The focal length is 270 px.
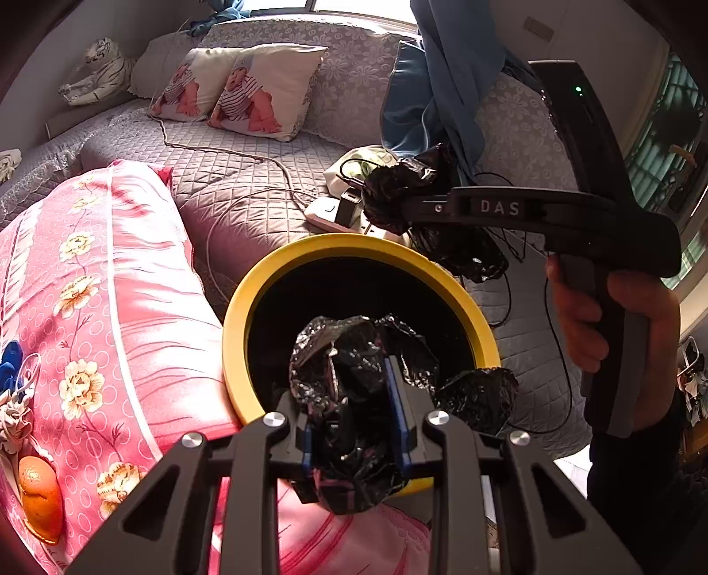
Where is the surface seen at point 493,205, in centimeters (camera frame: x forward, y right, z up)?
(10.6, 6.3, 4.3)

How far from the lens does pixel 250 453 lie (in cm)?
6.2

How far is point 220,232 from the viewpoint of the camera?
1.457 feet

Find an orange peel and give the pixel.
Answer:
(40, 496)

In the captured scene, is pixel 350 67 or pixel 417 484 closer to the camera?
pixel 417 484

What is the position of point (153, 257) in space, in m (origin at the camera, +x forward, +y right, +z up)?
(0.228, -0.211, 0.046)

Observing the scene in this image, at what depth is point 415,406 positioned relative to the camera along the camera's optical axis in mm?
88

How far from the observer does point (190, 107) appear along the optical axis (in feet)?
2.339

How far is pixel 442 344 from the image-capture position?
31.2 centimetres

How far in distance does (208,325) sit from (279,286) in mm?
82

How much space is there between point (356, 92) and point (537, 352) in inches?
35.29

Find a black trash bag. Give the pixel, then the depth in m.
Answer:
(354, 398), 0.097 m

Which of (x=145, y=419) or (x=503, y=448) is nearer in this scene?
(x=503, y=448)

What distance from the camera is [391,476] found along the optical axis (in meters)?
0.090

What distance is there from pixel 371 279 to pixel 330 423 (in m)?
0.254

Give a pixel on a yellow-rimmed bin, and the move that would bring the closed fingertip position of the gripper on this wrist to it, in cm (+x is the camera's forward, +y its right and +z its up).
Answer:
(283,274), offset (14.0, -7.1, 6.1)

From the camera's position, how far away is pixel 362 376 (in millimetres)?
101

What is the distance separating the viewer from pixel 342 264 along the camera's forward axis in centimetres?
31.5

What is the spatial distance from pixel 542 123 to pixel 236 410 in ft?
3.253

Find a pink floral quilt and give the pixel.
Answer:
(111, 274)

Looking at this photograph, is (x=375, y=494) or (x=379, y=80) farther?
(x=379, y=80)
